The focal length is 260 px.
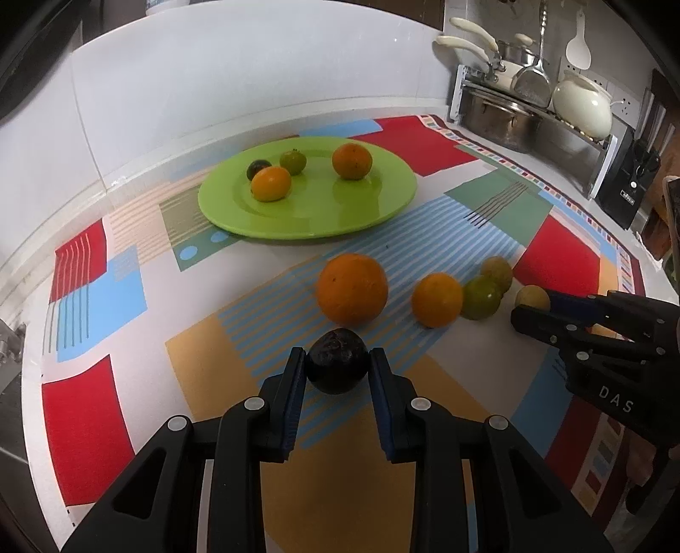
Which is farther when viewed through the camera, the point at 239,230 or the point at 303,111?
the point at 303,111

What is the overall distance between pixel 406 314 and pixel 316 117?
1.104 feet

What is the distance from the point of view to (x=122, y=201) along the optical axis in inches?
8.87

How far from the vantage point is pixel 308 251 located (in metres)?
0.193

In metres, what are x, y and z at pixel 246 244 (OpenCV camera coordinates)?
(-0.073, -0.036, 0.198)

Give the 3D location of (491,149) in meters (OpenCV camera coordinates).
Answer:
(0.316, -0.285, 0.408)

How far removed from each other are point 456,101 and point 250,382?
0.691 m

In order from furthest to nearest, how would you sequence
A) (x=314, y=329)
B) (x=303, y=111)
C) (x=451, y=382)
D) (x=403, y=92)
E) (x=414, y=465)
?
(x=403, y=92) > (x=303, y=111) > (x=314, y=329) > (x=451, y=382) > (x=414, y=465)

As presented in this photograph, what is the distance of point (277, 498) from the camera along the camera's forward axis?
90mm

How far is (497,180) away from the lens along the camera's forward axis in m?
0.304

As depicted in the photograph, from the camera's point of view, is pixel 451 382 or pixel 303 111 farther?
pixel 303 111

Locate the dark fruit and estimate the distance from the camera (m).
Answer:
(337, 362), 0.104 m

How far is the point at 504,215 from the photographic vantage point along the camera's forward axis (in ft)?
0.792

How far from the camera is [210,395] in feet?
0.400

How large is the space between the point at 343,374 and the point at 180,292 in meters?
0.136

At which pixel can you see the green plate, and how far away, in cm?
(306,221), 20.1 cm

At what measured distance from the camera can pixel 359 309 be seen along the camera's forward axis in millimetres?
132

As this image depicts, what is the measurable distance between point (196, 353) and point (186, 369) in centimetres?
1.2

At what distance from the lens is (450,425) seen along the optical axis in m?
0.064
